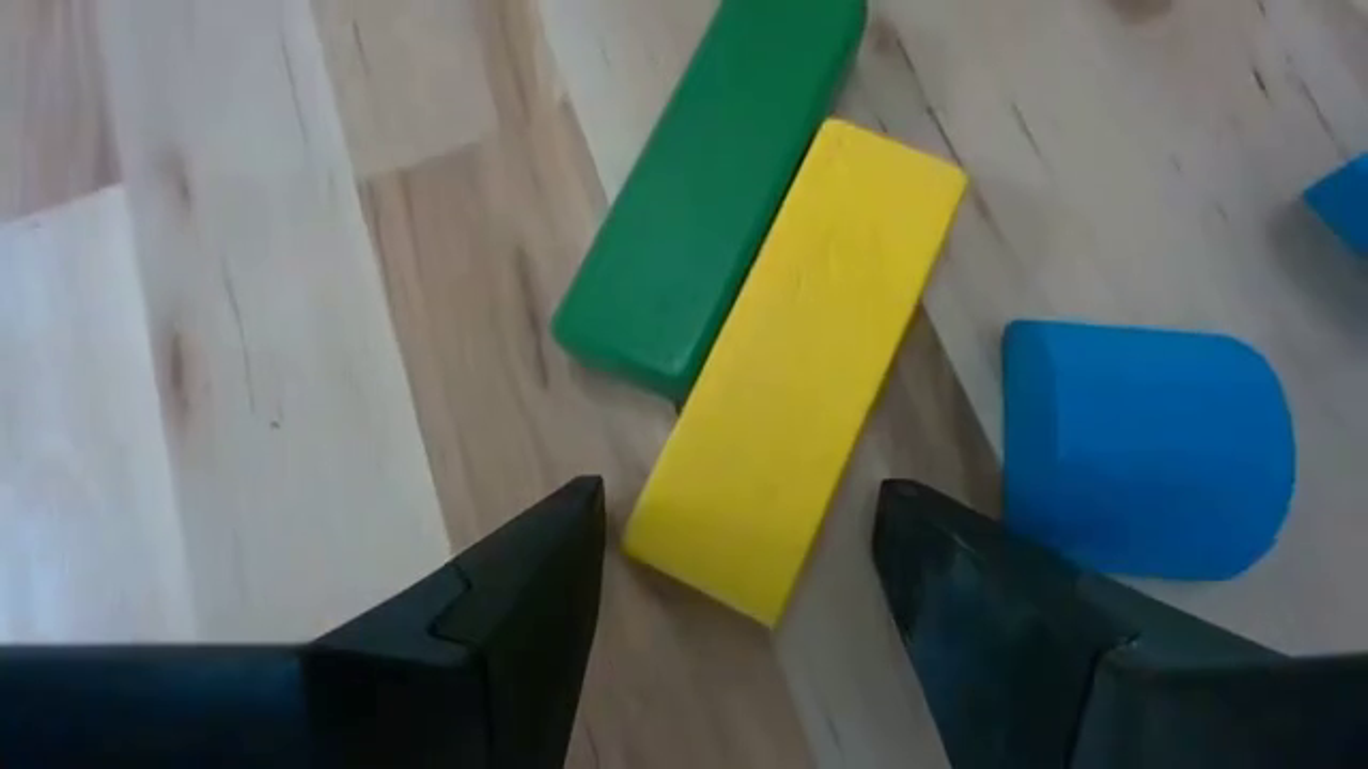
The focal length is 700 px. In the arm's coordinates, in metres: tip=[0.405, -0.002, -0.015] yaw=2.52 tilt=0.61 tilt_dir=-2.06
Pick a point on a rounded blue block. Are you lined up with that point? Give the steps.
Rounded blue block: at (1148, 443)
Where the gripper would land, going straight down: (752, 511)
Offset right in the image: about 0.050 m
Offset up in the image: about 0.005 m
Image right, in the arm's axes = (cos(yaw), sin(yaw)) = (cos(2.52), sin(2.52)) = (-0.813, 0.582)
Image up, in the arm's axes = (-sin(yaw), cos(yaw)) = (-0.582, -0.813)
Move = offset right * image right + offset up * image up = 0.050 * (-0.813, 0.582) + 0.005 * (-0.582, -0.813) = (-0.044, 0.025) m
Goal = tip + move = (0.405, -0.002) + (-0.044, 0.025) = (0.361, 0.023) m
Length of the move = sqrt((-0.044)^2 + 0.025^2) = 0.051 m
Lined up (within 0.02 m)? 0.051 >= 0.02, so no
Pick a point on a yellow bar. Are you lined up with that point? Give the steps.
Yellow bar: at (798, 406)
Where the gripper would land, going straight down: (752, 511)
Offset right in the image: about 0.006 m
Offset up in the image: about 0.012 m
Image right, in the arm's axes = (cos(yaw), sin(yaw)) = (cos(2.52), sin(2.52)) = (-0.813, 0.582)
Image up, in the arm's axes = (-sin(yaw), cos(yaw)) = (-0.582, -0.813)
Move = offset right * image right + offset up * image up = 0.006 * (-0.813, 0.582) + 0.012 * (-0.582, -0.813) = (-0.012, -0.006) m
Goal = tip + move = (0.405, -0.002) + (-0.012, -0.006) = (0.393, -0.008) m
Length of the move = sqrt((-0.012)^2 + (-0.006)^2) = 0.013 m
Lined up (within 0.02 m)? 0.013 < 0.02, so yes
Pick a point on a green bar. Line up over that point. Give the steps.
Green bar: at (710, 193)
Where the gripper would land, going straight down: (752, 511)
Offset right in the image: about -0.005 m
Offset up in the image: about 0.046 m
Image right, in the arm's axes = (cos(yaw), sin(yaw)) = (cos(2.52), sin(2.52)) = (-0.813, 0.582)
Image up, in the arm's axes = (-sin(yaw), cos(yaw)) = (-0.582, -0.813)
Move = offset right * image right + offset up * image up = -0.005 * (-0.813, 0.582) + 0.046 * (-0.582, -0.813) = (-0.023, -0.040) m
Goal = tip + move = (0.405, -0.002) + (-0.023, -0.040) = (0.382, -0.042) m
Length of the move = sqrt((-0.023)^2 + (-0.040)^2) = 0.046 m
Lined up before moving (within 0.02 m)? 0.046 >= 0.02, so no
